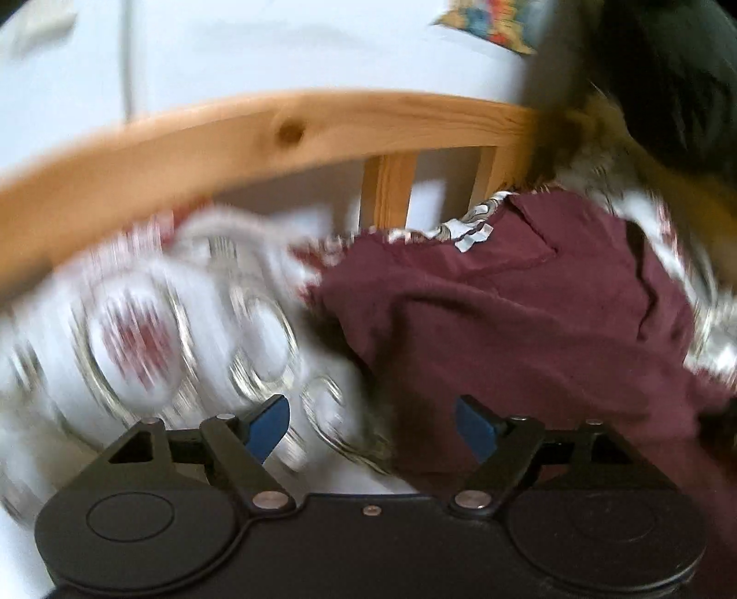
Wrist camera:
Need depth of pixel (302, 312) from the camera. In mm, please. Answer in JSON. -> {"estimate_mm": 222}
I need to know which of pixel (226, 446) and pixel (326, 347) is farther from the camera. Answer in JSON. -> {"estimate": "pixel (326, 347)"}
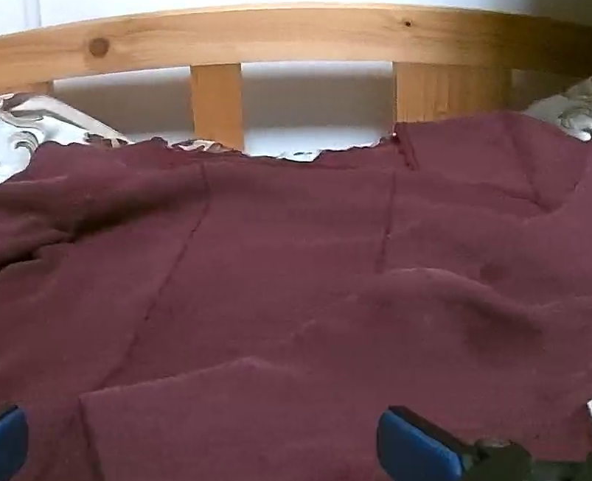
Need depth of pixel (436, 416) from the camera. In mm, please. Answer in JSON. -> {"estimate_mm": 224}
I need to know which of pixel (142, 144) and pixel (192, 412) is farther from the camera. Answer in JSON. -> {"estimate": "pixel (142, 144)"}
